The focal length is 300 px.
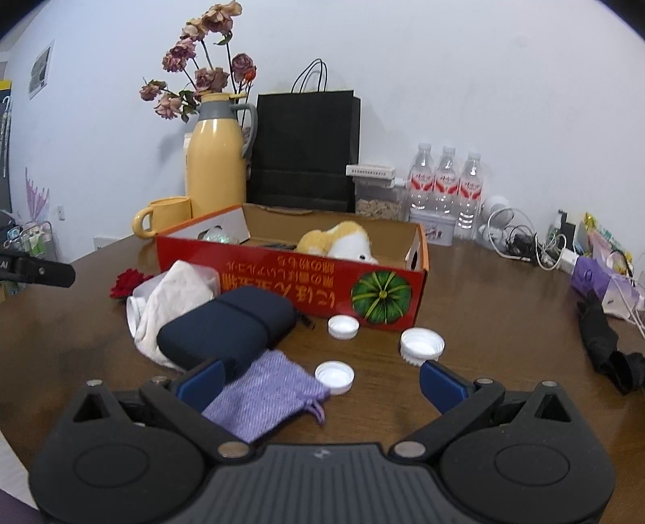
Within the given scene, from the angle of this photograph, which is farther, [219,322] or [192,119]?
[192,119]

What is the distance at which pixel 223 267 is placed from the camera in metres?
0.32

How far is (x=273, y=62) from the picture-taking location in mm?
652

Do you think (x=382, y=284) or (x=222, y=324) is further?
(x=382, y=284)

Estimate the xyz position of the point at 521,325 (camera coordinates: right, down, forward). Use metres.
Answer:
(0.254, 0.044, 0.322)

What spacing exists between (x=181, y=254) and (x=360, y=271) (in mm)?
215

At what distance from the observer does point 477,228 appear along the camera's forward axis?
2.225 feet

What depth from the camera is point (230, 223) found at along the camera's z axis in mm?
498

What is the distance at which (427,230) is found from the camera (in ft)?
2.02

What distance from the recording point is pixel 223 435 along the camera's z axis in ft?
0.20

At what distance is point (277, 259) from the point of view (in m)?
0.30

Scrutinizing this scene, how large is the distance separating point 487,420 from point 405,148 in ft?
2.42

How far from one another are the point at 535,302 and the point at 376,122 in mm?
561

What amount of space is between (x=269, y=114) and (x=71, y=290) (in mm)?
580

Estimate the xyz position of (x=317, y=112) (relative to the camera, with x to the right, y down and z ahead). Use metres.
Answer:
(-0.011, -0.408, 0.597)

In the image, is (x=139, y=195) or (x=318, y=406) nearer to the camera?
(x=318, y=406)

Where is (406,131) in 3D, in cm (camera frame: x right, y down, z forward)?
(20.9, -40.0, 65.4)

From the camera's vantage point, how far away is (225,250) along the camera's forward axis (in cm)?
31.2

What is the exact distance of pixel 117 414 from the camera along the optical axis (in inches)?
2.36

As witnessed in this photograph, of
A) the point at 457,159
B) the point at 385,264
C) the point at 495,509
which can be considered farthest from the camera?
the point at 457,159

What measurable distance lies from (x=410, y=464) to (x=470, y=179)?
73.1 centimetres

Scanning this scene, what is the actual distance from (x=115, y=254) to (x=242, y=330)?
441mm

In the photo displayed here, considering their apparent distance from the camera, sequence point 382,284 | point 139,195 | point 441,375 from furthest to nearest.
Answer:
1. point 139,195
2. point 382,284
3. point 441,375
